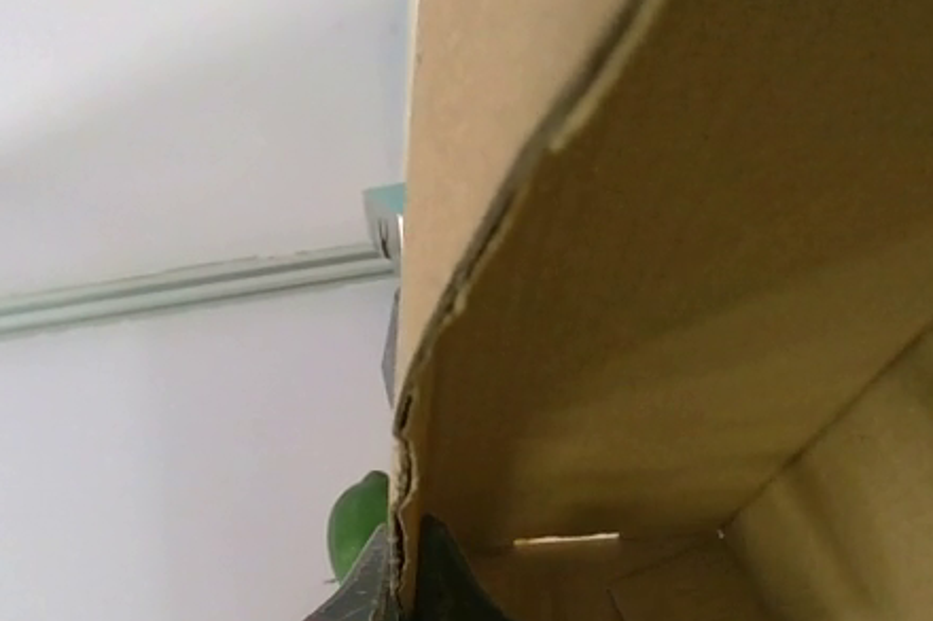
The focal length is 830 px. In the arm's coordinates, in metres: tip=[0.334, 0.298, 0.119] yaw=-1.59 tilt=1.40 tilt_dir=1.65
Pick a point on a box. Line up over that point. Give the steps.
Box: pixel (755, 418)
Where the gripper would land: (891, 465)
Error right in the picture ≈ -0.016 m
Error up in the picture ≈ -0.001 m
Picture right, in the arm's axes = (cos(yaw), sin(yaw)) = (cos(-1.59), sin(-1.59)) = (-0.019, -1.000)
Picture up, in the arm's axes = (-sin(yaw), cos(yaw)) = (1.000, -0.019)
Move = error right × picture right + error up × picture up = -0.016 × (-0.019, -1.000) + (-0.001) × (1.000, -0.019) = (-0.001, 0.016) m
New position = tip + move = (0.334, 0.298) + (-0.001, 0.016) = (0.333, 0.314) m
Distance to move = √((-0.001)² + 0.016²) = 0.016 m
Lined up before moving (within 0.02 m)? 0.016 < 0.02, so yes
